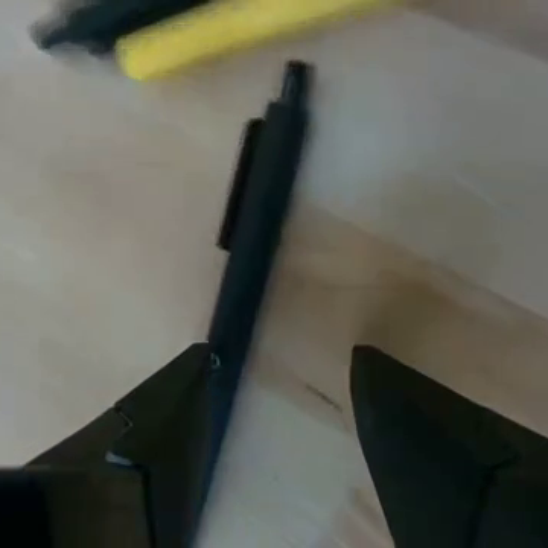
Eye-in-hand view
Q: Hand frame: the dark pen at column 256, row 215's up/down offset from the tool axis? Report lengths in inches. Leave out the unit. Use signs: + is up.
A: 1.2
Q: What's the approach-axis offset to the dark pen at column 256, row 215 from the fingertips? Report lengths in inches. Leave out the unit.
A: 0.4
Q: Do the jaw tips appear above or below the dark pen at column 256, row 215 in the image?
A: below
